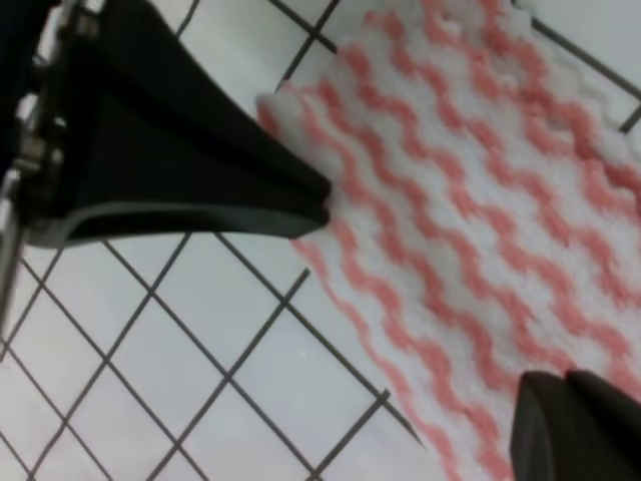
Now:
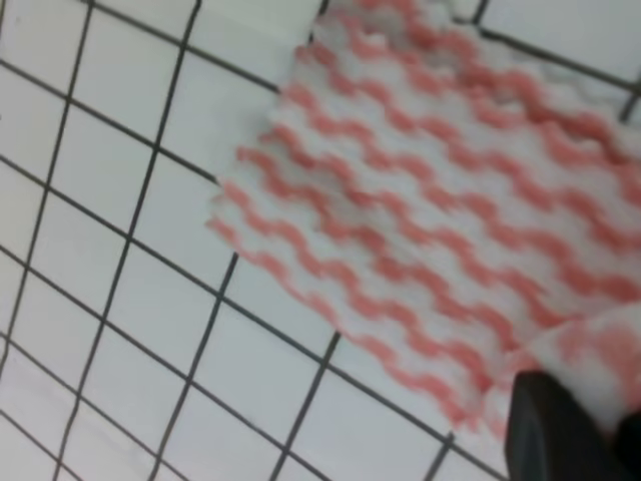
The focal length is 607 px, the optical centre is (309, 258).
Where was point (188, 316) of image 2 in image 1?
[202, 399]
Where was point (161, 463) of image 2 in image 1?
out of view
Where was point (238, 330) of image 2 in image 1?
[246, 428]
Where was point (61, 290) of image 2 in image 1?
[86, 334]
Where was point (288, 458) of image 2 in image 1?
out of view
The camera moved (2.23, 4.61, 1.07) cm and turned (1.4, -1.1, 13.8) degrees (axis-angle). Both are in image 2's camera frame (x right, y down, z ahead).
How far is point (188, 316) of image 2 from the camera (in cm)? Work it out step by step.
In image 1: (202, 399)
Lens distortion: small
With the camera's turn undone = (202, 399) rotated by (-1.4, 1.1, -13.8) degrees = (252, 434)
Shift in y = 434 − 316 = 118 px
Pixels from centre = 434 − 258 = 176 px
Depth = (focal length × move down − pixels from centre × move ahead) / shift = (607 × 4.61 − 176 × 1.07) / 118 = (2798.27 − 188.32) / 118 = 2609.95 / 118 = 22.1 cm
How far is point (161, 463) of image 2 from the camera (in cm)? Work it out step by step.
In image 1: out of view, so can't triangulate
Depth by eye ≈ 24.2 cm
